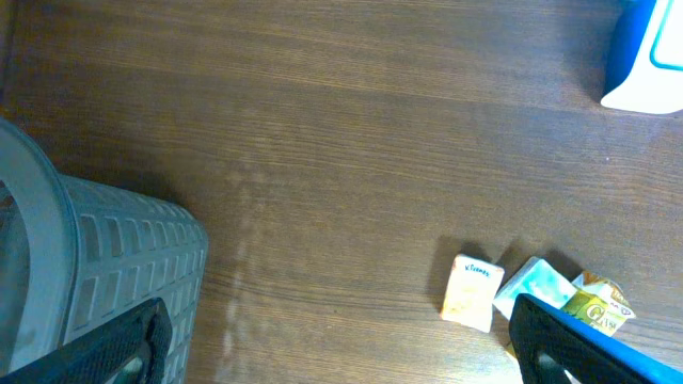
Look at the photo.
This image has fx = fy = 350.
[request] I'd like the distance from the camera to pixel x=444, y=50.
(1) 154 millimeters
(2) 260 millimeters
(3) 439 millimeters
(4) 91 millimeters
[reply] 3
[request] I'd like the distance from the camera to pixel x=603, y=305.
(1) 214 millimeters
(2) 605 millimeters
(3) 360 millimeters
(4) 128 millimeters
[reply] 3
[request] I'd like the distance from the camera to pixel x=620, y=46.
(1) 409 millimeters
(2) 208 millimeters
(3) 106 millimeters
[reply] 1
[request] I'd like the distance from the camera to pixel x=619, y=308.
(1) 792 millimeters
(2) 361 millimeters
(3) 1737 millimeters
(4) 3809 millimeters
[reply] 2
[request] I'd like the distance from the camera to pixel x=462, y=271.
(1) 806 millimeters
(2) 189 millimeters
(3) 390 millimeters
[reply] 3
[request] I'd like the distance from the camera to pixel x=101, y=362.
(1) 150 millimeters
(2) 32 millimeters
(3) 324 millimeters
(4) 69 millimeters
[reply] 4
